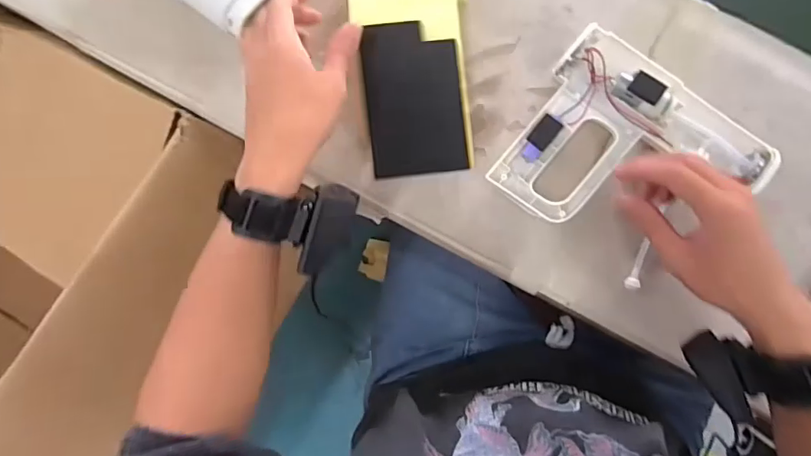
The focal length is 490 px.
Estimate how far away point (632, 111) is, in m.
0.431
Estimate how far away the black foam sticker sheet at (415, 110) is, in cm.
45.1
